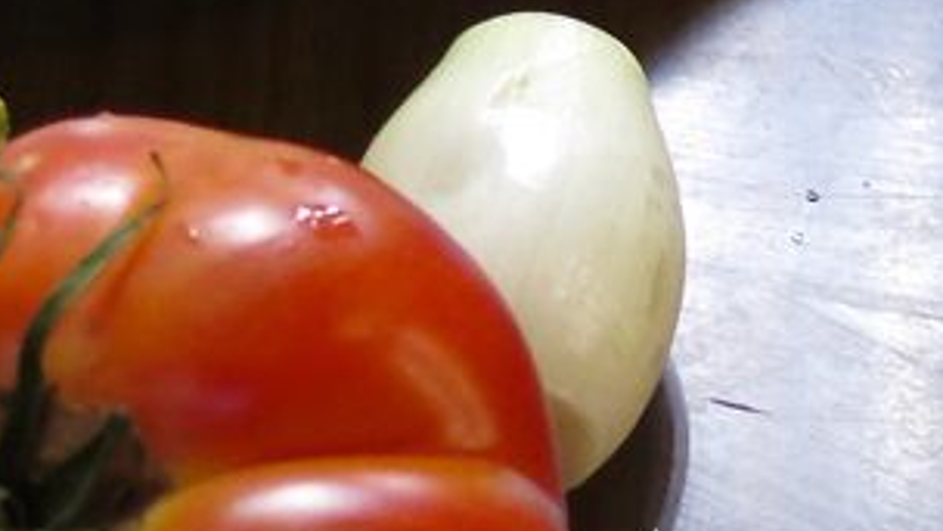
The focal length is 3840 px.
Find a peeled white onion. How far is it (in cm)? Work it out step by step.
Pixel: (556, 206)
Edge pixels: (488, 26), (631, 423)
Span in pixels = √((631 - 488)² + (423 - 26)²) = 422 px
Physical span ≈ 4.8 cm
Depth = focal length × physical span / span in pixels = 3840 × 4.8 / 422 = 43.7 cm
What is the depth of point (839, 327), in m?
0.463
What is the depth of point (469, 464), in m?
0.357
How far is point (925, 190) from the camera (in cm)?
47.9
